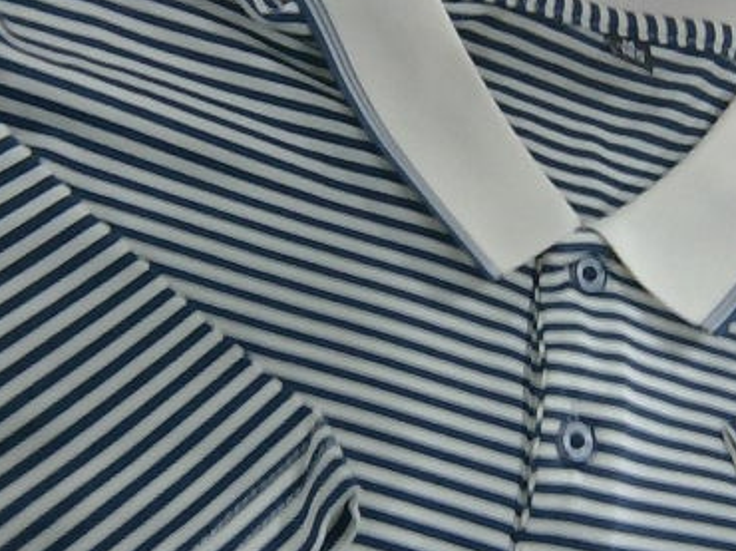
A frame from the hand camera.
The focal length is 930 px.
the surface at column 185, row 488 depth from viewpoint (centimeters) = 21.1
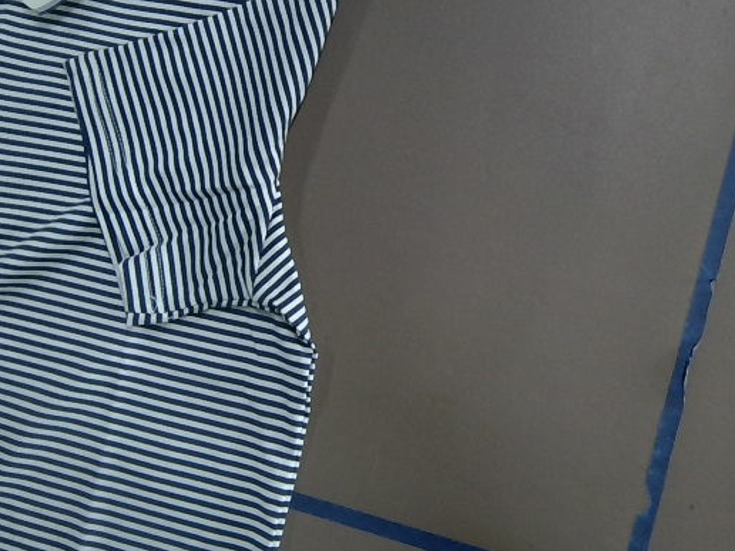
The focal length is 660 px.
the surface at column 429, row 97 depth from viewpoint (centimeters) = 37.2
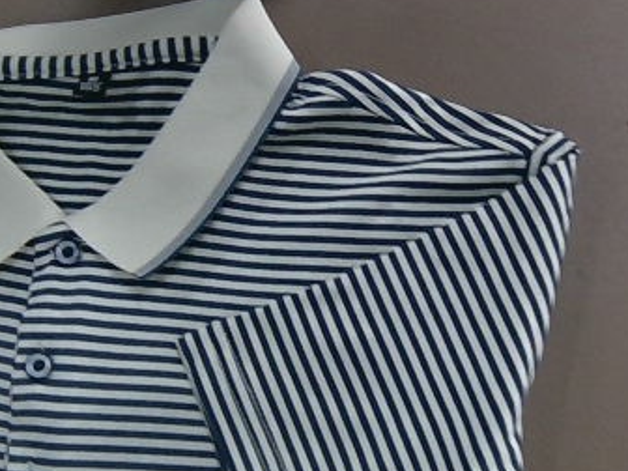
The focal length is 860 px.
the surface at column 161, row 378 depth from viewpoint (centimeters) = 35.6
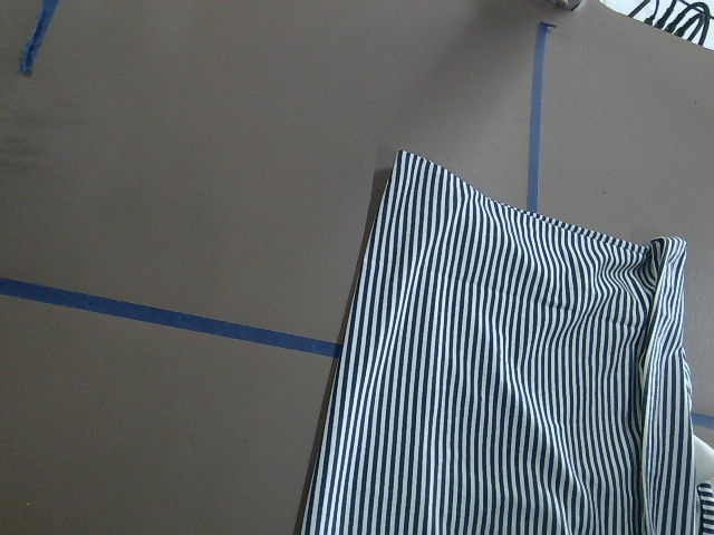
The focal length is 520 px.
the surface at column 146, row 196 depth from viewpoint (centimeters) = 35.5
